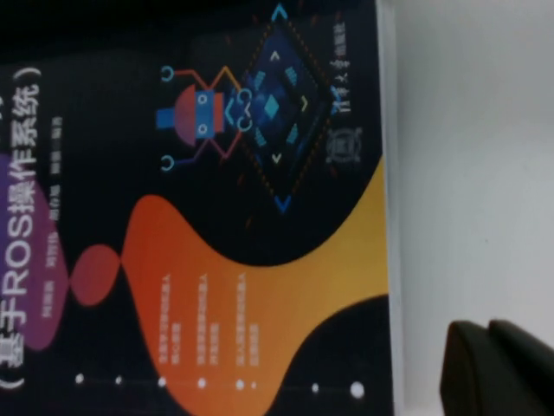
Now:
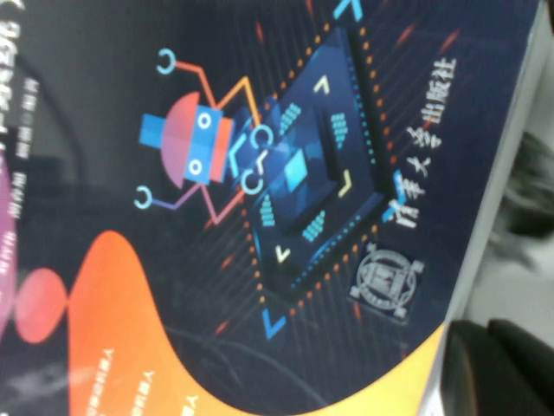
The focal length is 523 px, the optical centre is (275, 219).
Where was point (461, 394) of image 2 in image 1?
on the gripper
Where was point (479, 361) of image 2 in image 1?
on the gripper
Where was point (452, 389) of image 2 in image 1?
on the gripper
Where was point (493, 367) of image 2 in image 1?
on the gripper
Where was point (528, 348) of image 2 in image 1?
on the gripper
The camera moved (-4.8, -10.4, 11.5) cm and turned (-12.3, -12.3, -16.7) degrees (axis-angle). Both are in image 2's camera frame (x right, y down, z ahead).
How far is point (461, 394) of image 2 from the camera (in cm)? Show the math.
Same point in image 1: it moves with the camera, so can't triangulate
Depth ≈ 10.3 cm
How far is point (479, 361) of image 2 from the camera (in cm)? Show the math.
Same point in image 1: it moves with the camera, so can't triangulate
Depth ≈ 9.7 cm
